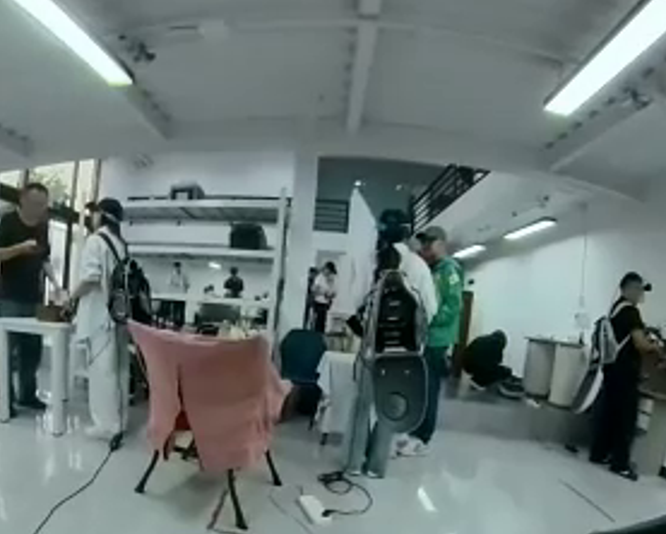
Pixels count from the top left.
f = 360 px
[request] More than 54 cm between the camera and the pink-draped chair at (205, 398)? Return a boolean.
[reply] True
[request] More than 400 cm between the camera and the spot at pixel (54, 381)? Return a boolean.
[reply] False
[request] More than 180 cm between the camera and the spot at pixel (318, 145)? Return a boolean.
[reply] True
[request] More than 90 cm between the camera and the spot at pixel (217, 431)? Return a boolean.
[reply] True
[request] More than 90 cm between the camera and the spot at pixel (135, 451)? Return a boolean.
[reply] True
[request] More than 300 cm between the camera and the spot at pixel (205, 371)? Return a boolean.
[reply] False
